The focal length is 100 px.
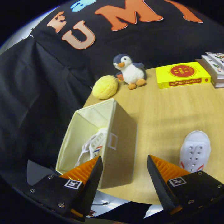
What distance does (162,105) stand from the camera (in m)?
0.363

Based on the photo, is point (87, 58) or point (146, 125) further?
point (87, 58)

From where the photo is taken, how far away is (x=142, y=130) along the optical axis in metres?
0.348

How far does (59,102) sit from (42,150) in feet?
1.926

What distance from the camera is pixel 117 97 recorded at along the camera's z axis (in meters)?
0.567

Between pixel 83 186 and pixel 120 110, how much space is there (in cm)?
23.6

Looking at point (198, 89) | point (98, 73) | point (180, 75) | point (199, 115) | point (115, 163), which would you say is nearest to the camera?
point (115, 163)

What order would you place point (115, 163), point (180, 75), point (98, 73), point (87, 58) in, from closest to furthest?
point (115, 163) < point (180, 75) < point (87, 58) < point (98, 73)

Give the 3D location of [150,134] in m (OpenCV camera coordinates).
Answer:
(0.129, 0.089, 0.322)

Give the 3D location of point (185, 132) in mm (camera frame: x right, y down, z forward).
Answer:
(225, 73, 250)

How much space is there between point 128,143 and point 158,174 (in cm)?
20.4

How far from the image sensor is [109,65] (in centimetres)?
80.6

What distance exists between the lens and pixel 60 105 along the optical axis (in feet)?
3.231

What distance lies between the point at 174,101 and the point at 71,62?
103.8 cm

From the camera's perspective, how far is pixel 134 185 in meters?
0.235

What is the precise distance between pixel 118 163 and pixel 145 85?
1.442ft

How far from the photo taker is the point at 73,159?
0.289 m

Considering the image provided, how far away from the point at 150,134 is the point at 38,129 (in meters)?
0.941

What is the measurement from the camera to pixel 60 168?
0.233 metres

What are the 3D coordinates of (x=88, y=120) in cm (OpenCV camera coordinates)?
(-9.0, 3.7, 38.8)

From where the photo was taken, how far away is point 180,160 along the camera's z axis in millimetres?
185

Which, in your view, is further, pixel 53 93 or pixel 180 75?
pixel 53 93

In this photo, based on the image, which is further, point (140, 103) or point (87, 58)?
point (87, 58)
